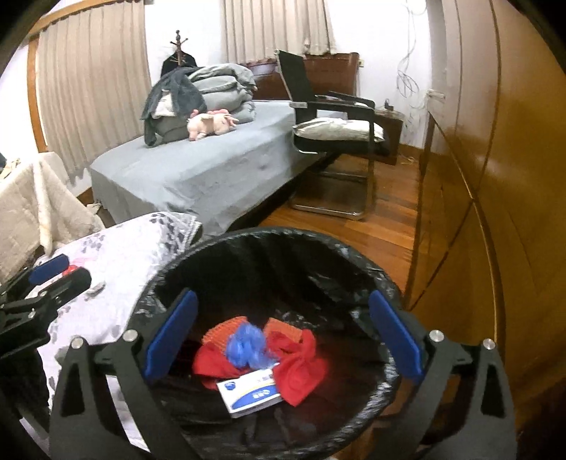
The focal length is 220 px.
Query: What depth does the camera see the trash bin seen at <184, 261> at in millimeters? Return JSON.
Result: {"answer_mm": 310}
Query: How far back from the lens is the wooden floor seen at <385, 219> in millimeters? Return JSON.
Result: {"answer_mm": 1181}
